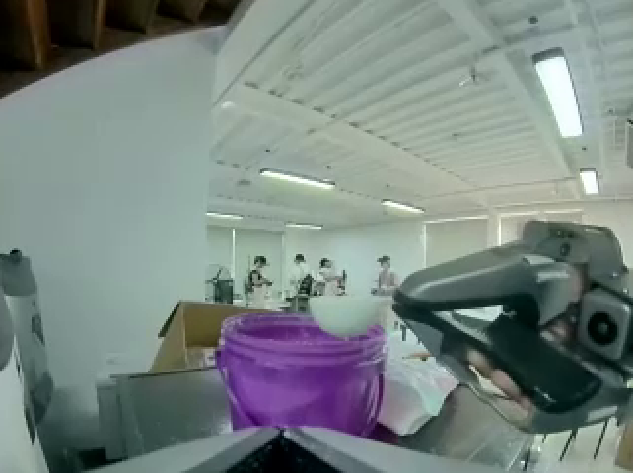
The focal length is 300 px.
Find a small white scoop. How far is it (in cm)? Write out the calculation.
Position in the image: (340, 314)
Edge pixels: (314, 317), (379, 317)
Span in the image = 379 - 314 = 65 px
Physical span ≈ 3.8 cm
Depth = focal length × physical span / span in the image = 300 × 3.8 / 65 = 17.5 cm
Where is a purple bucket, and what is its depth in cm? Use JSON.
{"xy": [286, 373], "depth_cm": 22.1}
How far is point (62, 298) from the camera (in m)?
1.19
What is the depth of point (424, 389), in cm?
36.1
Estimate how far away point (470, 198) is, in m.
4.17
